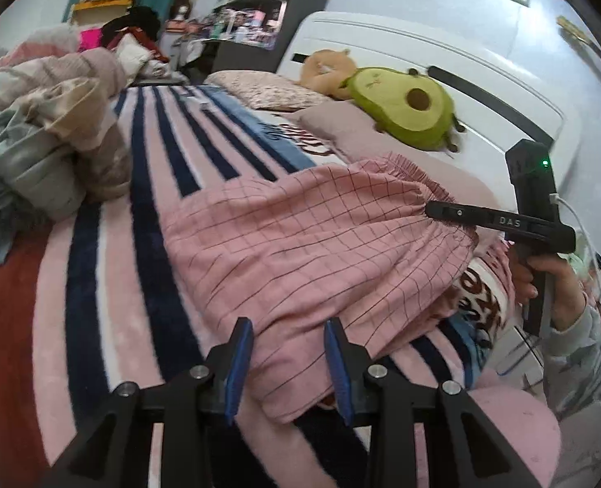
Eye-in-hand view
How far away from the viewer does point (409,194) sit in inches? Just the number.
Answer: 9.1
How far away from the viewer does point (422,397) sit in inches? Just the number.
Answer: 2.5
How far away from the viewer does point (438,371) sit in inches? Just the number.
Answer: 7.9
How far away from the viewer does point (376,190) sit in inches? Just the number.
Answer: 8.5
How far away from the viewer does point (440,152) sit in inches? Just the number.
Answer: 26.7
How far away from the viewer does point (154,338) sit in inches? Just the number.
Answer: 5.8
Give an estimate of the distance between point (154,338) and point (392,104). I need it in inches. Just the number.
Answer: 31.8
